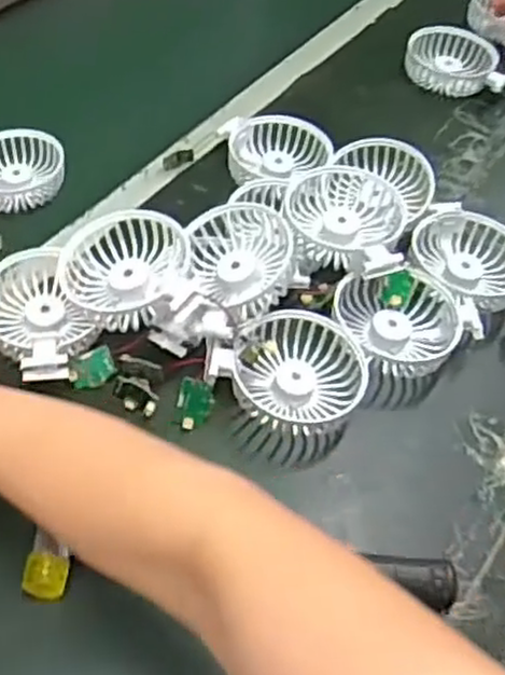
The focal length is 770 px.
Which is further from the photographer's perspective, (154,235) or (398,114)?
(398,114)

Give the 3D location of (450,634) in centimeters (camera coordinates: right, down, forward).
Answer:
(6.5, 9.8, 27.5)

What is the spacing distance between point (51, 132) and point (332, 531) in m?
0.451

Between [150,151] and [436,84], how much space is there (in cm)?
30.3

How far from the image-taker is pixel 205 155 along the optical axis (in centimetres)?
67.7

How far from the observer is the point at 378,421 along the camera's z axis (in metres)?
0.540

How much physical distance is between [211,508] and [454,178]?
0.489 meters

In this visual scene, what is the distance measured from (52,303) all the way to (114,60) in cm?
39.4

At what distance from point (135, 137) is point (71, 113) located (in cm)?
7.5

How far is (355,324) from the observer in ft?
1.892

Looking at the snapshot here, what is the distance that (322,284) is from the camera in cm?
58.5

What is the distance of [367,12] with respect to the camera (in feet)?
2.907

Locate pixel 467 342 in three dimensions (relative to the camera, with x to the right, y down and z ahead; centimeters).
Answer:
(15.5, 0.2, 57.7)

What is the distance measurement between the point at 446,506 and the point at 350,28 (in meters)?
0.562

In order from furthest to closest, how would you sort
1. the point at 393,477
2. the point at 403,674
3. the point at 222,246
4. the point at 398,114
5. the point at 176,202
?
the point at 398,114 → the point at 176,202 → the point at 222,246 → the point at 393,477 → the point at 403,674

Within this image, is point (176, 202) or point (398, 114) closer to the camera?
point (176, 202)

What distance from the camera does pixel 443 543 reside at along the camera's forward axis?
494 millimetres

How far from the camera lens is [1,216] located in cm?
64.3

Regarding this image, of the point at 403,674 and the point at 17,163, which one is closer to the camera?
the point at 403,674

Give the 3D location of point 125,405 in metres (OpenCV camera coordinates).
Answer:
(-0.085, 0.045, 0.511)

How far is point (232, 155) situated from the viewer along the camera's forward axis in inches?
26.02

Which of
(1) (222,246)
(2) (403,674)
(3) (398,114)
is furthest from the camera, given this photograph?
(3) (398,114)

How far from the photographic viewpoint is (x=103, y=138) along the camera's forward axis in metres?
0.711
